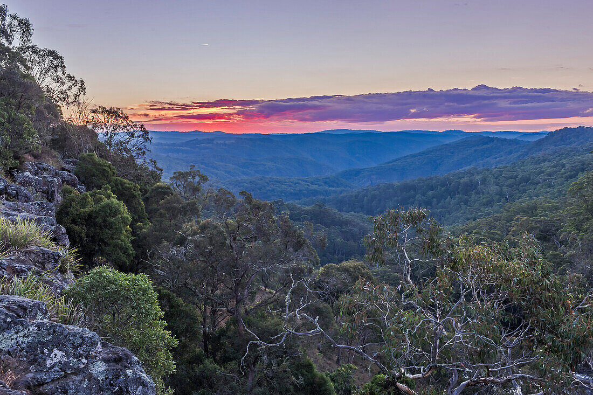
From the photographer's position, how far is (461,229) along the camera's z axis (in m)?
51.0

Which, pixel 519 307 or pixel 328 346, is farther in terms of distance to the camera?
pixel 328 346

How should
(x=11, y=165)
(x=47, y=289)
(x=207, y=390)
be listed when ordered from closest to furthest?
(x=47, y=289)
(x=207, y=390)
(x=11, y=165)

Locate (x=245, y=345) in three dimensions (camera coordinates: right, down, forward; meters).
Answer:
(-2.05, 5.95, 13.45)

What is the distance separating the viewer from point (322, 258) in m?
67.9

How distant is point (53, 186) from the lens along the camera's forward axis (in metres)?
14.6

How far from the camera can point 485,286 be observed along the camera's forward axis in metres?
6.07

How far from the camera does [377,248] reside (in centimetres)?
720

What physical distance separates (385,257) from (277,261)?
8820 mm

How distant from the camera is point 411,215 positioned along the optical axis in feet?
22.8

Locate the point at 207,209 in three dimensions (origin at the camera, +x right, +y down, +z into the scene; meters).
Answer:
(-10.82, 1.44, 40.62)

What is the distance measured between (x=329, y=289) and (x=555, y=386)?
18905 millimetres

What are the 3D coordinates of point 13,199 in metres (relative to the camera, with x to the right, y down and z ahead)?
(-9.70, 0.06, 11.48)

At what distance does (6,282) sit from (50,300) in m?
0.77

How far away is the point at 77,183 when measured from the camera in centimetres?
1894

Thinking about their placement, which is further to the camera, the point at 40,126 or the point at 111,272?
the point at 40,126

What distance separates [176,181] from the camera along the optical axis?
34344 mm

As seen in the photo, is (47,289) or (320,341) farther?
(320,341)

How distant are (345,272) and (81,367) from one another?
21196 mm

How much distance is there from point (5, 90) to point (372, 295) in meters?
22.2

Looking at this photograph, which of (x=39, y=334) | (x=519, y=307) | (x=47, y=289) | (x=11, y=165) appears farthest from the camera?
(x=11, y=165)

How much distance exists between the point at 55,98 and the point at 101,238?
21809 millimetres

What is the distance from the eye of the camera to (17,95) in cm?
1858
